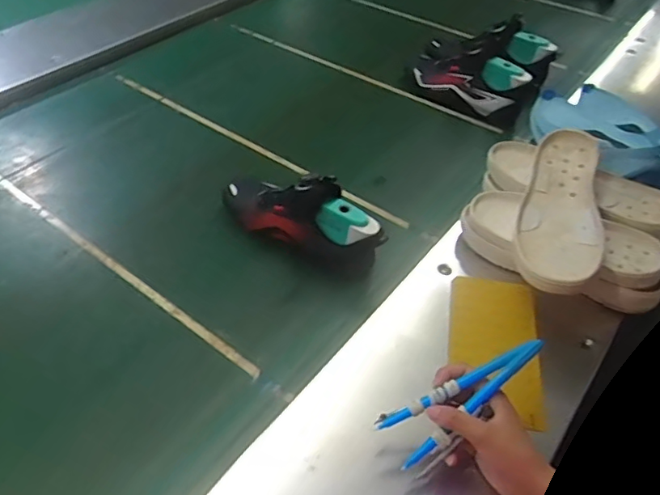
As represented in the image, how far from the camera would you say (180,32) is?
118.6 centimetres

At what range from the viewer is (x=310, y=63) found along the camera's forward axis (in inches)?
43.87

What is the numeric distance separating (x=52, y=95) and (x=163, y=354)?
0.625 m

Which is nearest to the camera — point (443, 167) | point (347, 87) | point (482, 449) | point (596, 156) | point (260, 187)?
point (482, 449)

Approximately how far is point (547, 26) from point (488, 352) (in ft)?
3.238

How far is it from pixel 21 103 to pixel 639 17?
5.692 ft

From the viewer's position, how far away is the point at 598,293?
62.6cm

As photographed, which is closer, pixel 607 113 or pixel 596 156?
pixel 596 156

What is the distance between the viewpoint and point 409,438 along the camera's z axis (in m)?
0.542

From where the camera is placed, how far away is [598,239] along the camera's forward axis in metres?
0.615

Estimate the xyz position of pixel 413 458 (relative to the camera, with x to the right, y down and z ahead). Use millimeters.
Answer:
(75, 188, 483)

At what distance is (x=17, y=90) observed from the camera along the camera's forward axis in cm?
97.2

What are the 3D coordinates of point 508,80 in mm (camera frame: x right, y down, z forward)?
(305, -286, 926)

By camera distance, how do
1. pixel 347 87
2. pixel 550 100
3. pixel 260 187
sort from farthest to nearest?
pixel 347 87 > pixel 550 100 > pixel 260 187

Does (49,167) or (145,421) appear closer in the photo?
(145,421)

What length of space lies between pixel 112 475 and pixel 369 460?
26.4 centimetres

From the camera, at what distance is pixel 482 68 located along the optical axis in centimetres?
94.5

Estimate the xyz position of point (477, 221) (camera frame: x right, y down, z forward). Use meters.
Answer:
(0.187, -0.033, 0.684)

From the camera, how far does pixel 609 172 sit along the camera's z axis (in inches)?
27.83

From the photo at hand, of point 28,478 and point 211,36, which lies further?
point 211,36

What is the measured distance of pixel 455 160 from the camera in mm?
964

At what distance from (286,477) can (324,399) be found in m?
0.088

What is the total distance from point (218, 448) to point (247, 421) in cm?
3.9
